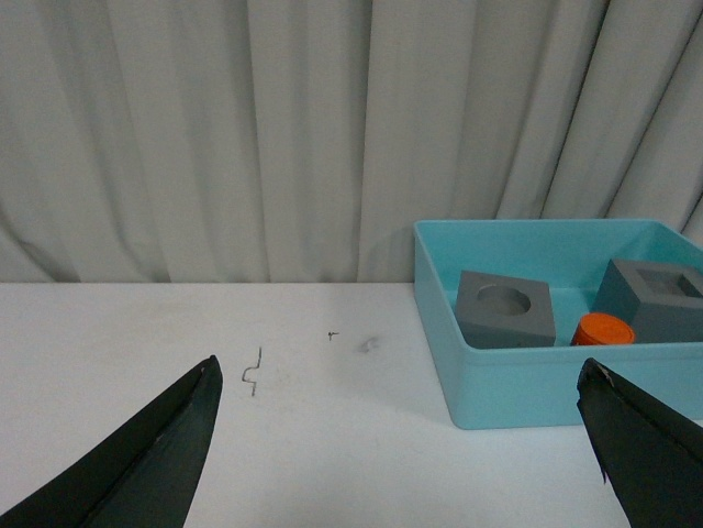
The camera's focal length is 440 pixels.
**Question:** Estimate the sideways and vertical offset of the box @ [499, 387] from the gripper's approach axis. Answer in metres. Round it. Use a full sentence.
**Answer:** Aligning the claw with the box @ [499, 387] in the gripper's own frame takes 0.11 metres right and 0.19 metres down.

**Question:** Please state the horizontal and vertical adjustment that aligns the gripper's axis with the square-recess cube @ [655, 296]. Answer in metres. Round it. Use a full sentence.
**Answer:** The alignment correction needed for the square-recess cube @ [655, 296] in the gripper frame is 0.29 metres right and 0.17 metres down.

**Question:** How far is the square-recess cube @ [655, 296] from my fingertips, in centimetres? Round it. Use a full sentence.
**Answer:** The gap between the jaw tips and the square-recess cube @ [655, 296] is about 44 centimetres.

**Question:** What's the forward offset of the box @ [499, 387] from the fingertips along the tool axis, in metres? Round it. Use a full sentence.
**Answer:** The along-axis distance from the fingertips to the box @ [499, 387] works out to 0.18 metres.

